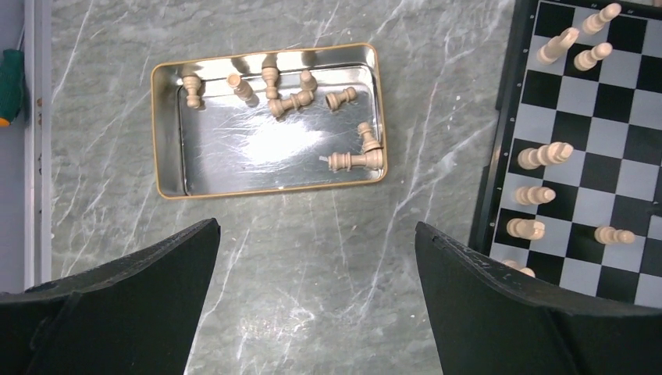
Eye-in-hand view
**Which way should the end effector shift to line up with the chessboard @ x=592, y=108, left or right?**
Right.

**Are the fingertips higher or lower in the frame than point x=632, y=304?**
Higher.

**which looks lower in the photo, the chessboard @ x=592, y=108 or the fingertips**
The fingertips.

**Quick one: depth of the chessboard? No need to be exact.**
295 millimetres.

